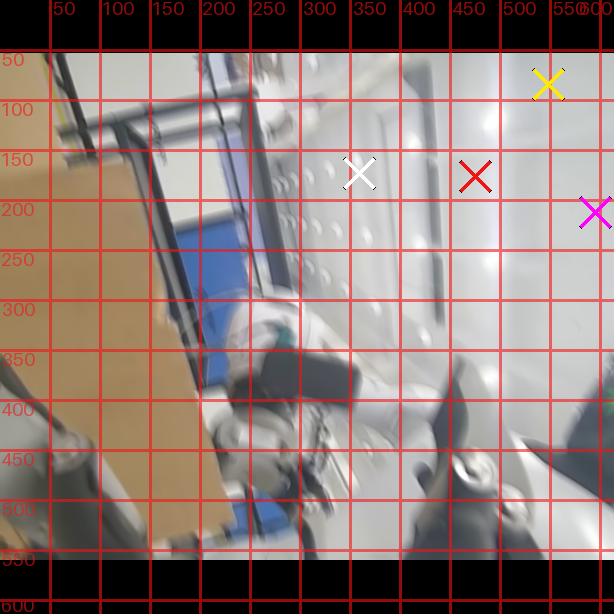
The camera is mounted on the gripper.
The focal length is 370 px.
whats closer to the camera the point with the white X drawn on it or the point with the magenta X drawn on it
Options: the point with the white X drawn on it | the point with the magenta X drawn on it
the point with the magenta X drawn on it
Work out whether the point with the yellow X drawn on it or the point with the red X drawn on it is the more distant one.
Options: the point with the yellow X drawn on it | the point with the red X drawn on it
the point with the red X drawn on it
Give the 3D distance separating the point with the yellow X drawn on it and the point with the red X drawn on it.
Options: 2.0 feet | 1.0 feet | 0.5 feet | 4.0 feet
4.0 feet
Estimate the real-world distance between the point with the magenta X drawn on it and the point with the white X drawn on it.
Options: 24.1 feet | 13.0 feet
13.0 feet
